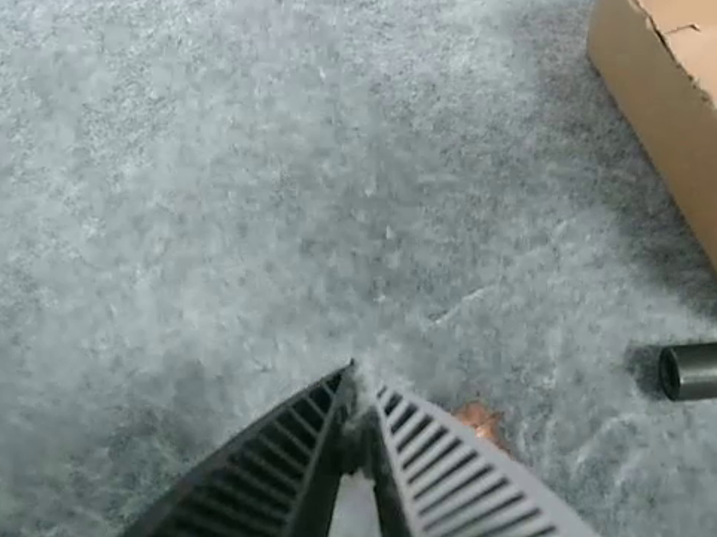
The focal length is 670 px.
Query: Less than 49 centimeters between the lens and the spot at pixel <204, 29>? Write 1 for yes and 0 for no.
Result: 1
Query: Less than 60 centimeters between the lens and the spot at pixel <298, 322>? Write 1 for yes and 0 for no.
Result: 1
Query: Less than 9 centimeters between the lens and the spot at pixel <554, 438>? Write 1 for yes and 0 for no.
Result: 0
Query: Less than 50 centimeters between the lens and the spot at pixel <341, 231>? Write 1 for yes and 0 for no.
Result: 1
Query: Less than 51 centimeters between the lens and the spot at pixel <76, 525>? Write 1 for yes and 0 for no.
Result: 1
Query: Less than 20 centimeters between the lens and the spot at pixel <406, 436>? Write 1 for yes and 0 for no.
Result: 1
